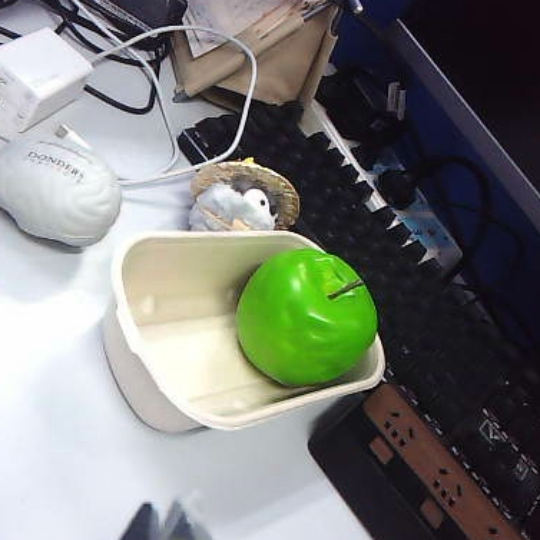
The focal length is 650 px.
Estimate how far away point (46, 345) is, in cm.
32.9
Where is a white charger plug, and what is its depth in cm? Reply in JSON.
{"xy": [35, 72], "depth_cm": 40.1}
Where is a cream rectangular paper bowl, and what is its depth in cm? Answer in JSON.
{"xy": [185, 375], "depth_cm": 36.8}
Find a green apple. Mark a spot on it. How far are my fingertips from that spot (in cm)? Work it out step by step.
Where the fingertips would meet: at (159, 509), depth ≈ 9.6 cm
Green apple: at (305, 307), depth ≈ 36.4 cm
Forward = object depth − fingertip depth = 36.4 − 9.6 = 26.8 cm
Right of the fingertips ≈ 5.7 cm
Down from the fingertips ≈ -0.8 cm
Total distance = √(forward² + right² + down²) = √(26.8² + 5.7² + (-0.8)²) = 27.4 cm
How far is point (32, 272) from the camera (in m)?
0.351
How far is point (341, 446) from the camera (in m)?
0.376
